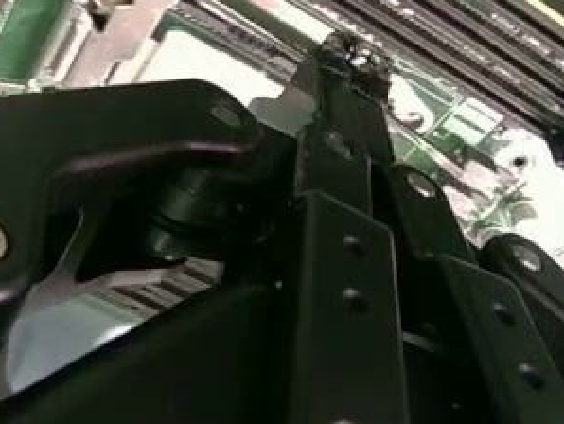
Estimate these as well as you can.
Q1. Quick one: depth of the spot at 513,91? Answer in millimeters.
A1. approximately 183 mm

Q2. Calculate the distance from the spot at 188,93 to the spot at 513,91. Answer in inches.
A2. approximately 4.0 in

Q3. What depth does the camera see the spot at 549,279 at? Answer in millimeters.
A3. approximately 118 mm

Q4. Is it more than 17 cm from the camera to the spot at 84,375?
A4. no

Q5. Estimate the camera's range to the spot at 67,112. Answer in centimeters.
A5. approximately 9.4 cm

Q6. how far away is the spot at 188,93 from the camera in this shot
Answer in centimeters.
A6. approximately 11.0 cm

